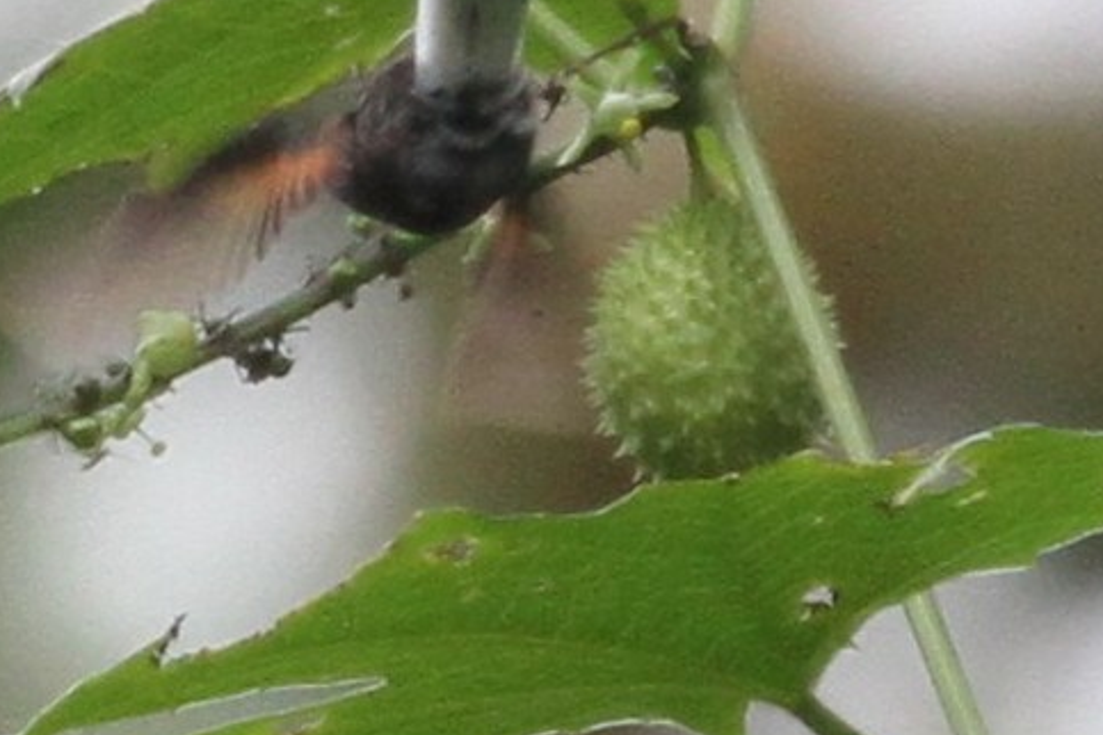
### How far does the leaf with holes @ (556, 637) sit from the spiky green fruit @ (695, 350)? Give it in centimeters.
Just about 5.2 centimeters.

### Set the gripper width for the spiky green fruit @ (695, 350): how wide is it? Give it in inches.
Best guess: 0.9 inches.

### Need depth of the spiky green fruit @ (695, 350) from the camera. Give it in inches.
The depth is 18.4 inches.

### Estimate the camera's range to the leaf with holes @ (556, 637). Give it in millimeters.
Roughly 424 millimeters.

